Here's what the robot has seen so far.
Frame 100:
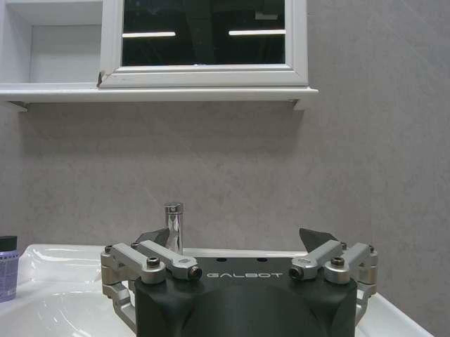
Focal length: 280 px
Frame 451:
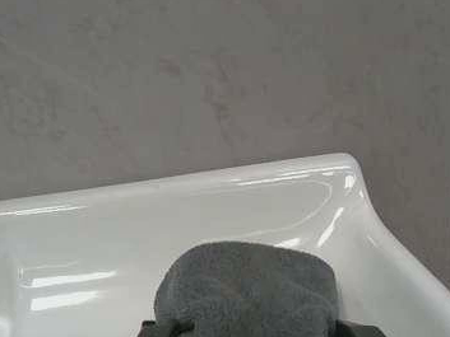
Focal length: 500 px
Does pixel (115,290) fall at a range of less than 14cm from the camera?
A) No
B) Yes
A) No
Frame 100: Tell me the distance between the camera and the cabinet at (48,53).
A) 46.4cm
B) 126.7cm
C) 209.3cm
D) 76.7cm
D) 76.7cm
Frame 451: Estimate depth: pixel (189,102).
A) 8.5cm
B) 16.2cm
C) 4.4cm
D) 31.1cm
D) 31.1cm
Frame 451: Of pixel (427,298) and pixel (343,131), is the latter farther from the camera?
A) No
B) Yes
B) Yes
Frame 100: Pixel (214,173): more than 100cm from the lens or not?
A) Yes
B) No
B) No
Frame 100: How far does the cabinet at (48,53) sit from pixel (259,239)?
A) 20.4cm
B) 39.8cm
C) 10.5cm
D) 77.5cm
D) 77.5cm
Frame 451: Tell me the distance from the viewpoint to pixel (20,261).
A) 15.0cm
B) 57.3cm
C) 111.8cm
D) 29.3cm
D) 29.3cm
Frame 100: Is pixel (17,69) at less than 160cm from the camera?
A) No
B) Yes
B) Yes
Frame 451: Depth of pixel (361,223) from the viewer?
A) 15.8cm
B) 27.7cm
B) 27.7cm
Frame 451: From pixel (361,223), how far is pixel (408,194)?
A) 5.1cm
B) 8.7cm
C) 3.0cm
B) 8.7cm
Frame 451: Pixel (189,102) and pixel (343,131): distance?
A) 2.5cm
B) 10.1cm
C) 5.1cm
B) 10.1cm
